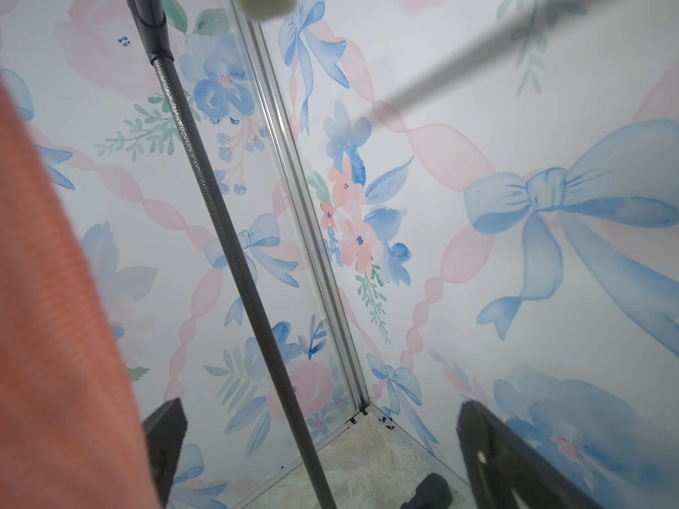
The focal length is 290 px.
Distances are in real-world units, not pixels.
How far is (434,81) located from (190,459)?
64.1 cm

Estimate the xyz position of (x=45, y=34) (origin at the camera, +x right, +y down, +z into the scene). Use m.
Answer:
(-0.403, -0.281, 0.368)

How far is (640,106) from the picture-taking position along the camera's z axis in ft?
0.587

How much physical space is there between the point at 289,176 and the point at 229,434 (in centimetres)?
46.6

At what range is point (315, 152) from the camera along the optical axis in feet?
1.586

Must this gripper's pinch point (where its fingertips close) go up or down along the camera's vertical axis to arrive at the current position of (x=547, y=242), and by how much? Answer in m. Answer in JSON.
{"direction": "up", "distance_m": 0.060}

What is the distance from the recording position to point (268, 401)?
0.556m

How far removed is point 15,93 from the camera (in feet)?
1.164

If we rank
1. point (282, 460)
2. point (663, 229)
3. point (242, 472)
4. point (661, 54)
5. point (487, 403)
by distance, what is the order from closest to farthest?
point (661, 54) < point (663, 229) < point (487, 403) < point (242, 472) < point (282, 460)

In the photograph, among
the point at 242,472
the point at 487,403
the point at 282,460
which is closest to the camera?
the point at 487,403

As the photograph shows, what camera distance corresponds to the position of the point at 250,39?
49.8cm

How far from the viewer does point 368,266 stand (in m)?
0.466

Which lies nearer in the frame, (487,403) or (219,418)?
(487,403)

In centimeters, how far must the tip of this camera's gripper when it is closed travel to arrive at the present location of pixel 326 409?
58.7

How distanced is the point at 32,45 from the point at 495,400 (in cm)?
72.7

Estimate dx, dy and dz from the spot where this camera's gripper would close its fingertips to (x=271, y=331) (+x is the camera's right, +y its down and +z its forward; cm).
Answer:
(-6.5, 2.1, 18.4)

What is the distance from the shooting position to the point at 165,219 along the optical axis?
17.93 inches

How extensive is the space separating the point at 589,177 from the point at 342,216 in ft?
1.068

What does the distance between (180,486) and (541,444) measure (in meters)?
0.551

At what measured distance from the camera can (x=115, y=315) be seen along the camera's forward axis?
423mm

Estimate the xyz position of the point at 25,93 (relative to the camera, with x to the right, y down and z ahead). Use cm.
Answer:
(-42.1, -20.1, 36.0)

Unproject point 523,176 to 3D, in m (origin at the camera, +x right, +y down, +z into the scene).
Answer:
(0.150, -0.060, 0.241)

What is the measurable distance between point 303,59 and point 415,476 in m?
0.618

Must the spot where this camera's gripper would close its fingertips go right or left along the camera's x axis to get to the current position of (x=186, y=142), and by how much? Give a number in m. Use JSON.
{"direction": "left", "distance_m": 0.131}

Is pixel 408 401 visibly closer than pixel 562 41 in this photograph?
No

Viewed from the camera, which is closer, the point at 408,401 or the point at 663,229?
the point at 663,229

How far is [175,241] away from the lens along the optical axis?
46.5 centimetres
